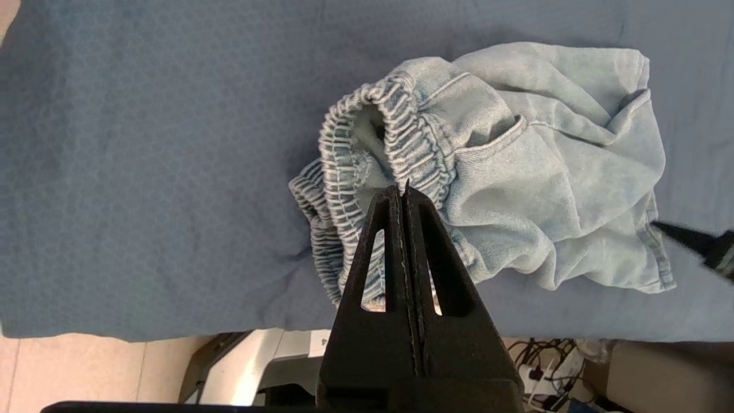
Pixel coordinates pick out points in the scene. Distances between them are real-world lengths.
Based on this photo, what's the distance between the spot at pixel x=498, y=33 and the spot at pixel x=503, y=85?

~2.7 inches

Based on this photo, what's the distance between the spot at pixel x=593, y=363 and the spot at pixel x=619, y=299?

~32.3 inches

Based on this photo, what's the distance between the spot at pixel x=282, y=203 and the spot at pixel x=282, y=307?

~3.5 inches

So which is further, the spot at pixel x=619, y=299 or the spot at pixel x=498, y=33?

the spot at pixel x=619, y=299

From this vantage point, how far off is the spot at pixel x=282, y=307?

~12.3 inches

